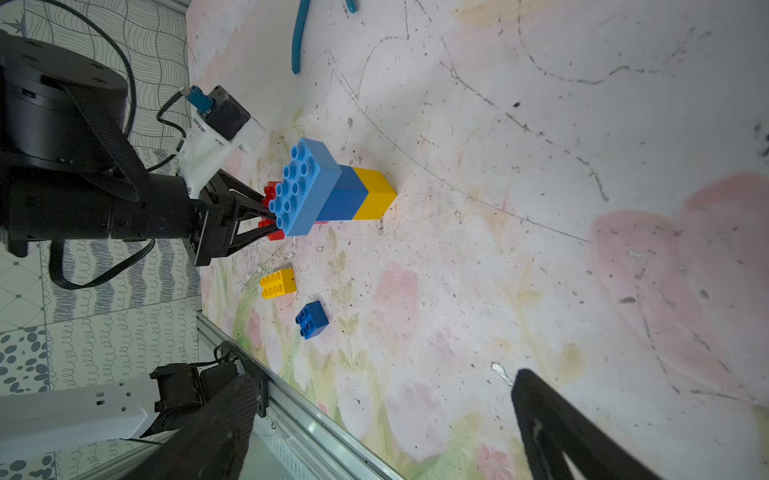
Depth-wise, along the approach, the small yellow block at <380, 197> lies in front of the fingers by 16.8 centimetres.
Lining the jaws up with the small yellow block at <380, 197> requires a translation of 0.2 centimetres to the left and 0.8 centimetres up.
